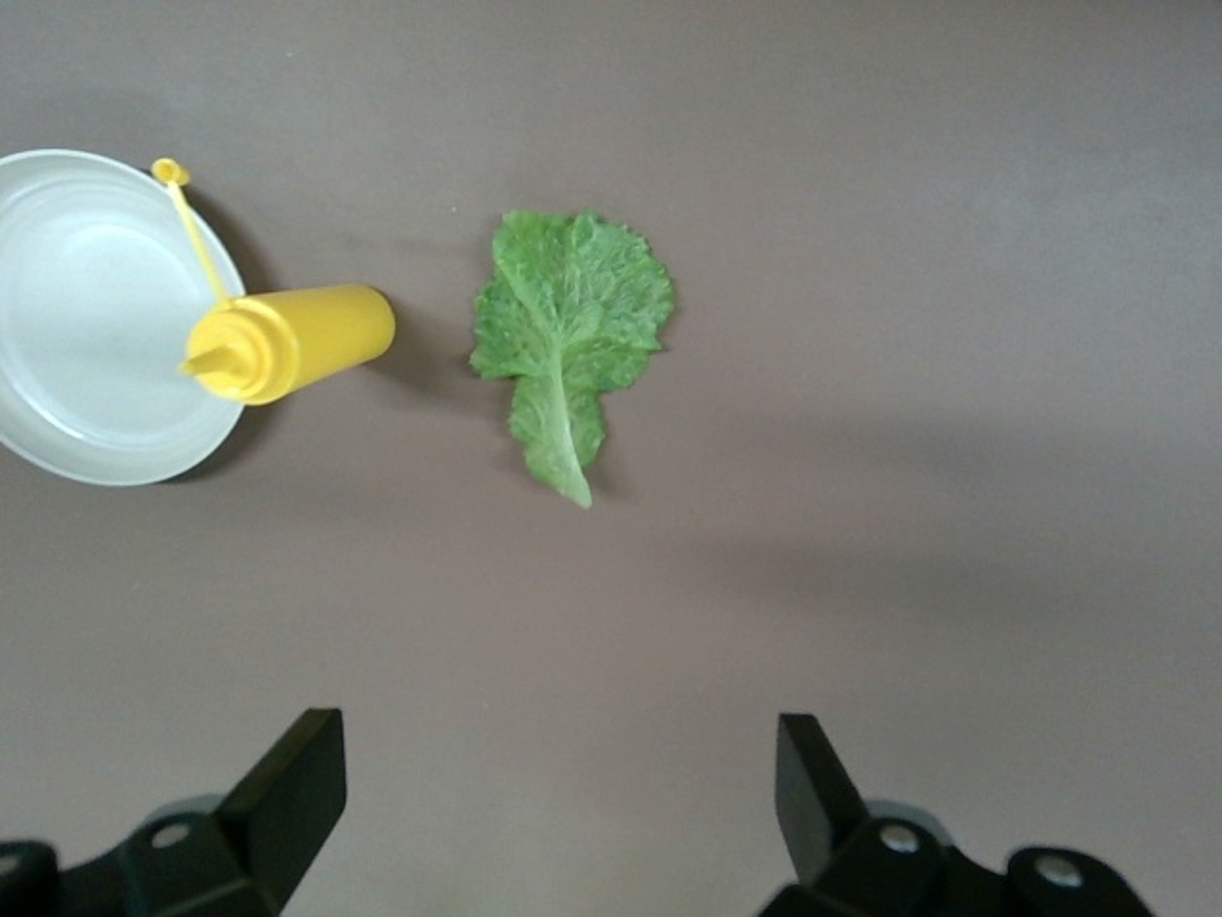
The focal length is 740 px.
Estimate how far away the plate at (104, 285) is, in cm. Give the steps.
Physical span ≈ 19.5 cm
Edges: (121, 163), (121, 484)
Apparent span = 484 − 163 = 321 px
Distance = focal length × physical span / apparent span = 740 × 19.5 / 321 = 45.0 cm
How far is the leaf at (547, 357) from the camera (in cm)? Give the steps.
Physical span ≈ 13.7 cm
Edges: (513, 435), (607, 224)
Apparent span = √((607 − 513)² + (435 − 224)²) = 231 px
Distance = focal length × physical span / apparent span = 740 × 13.7 / 231 = 43.9 cm
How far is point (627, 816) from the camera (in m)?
0.547
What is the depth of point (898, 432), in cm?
46.5
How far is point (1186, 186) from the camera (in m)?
0.422
